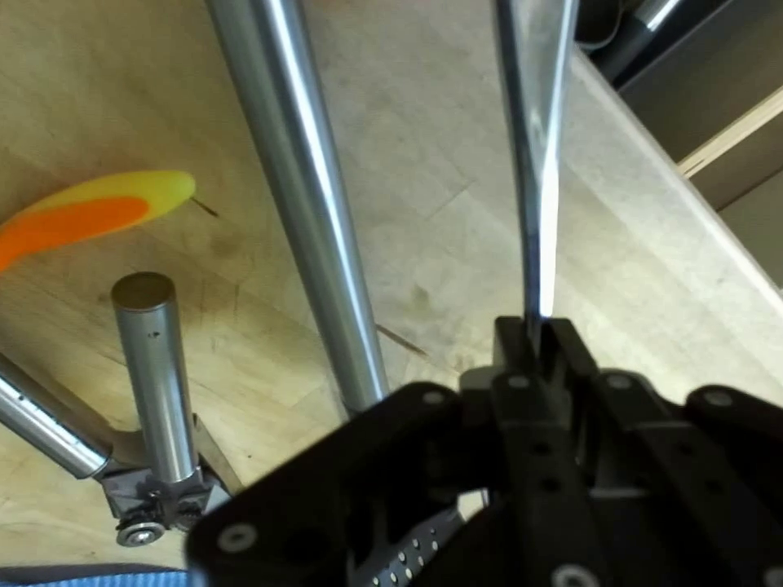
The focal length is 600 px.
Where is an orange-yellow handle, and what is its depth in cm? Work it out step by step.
Position in the image: (67, 220)
Edges: (51, 195), (68, 245)
Span in pixels = √((68 − 51)² + (245 − 195)²) = 53 px
Actual span ≈ 1.6 cm
Depth = focal length × actual span ÷ span in pixels = 600 × 1.6 ÷ 53 = 18.1 cm
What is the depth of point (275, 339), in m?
0.242
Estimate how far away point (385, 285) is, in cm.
22.3
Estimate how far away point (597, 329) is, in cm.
24.2
